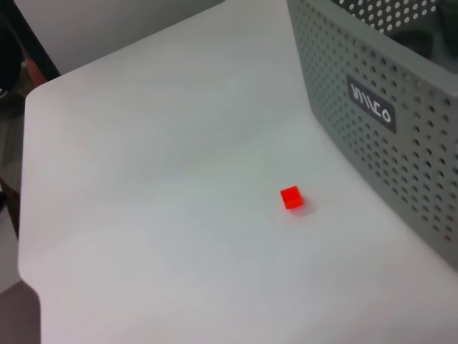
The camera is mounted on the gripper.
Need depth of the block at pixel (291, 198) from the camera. Roughly 37.5 centimeters
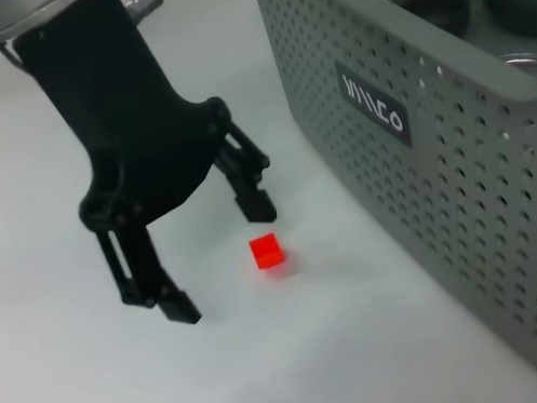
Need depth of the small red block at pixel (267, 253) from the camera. Roughly 36.9 centimeters
